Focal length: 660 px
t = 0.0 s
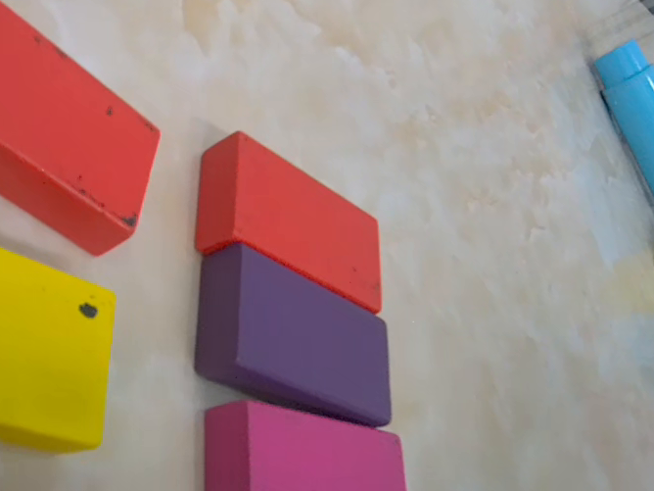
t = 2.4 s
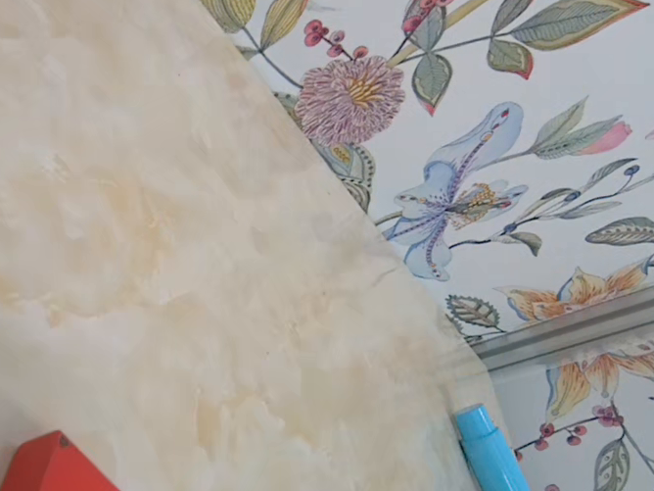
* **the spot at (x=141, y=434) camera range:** 7.4 in.
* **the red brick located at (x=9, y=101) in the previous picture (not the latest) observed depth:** 4.6 in.
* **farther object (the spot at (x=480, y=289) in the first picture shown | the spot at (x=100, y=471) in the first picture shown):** The spot at (x=480, y=289) in the first picture shown.
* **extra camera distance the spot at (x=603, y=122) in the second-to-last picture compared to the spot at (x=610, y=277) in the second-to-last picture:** 3.5 in.
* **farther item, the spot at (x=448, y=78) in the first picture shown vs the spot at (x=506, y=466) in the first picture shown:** The spot at (x=448, y=78) in the first picture shown.
